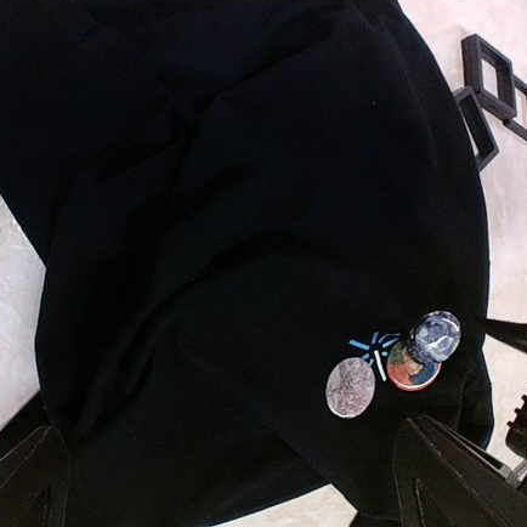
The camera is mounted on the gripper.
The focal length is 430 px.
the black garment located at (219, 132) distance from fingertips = 18.3 centimetres
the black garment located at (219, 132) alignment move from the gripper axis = 0.3 centimetres to the left, 3.7 centimetres up
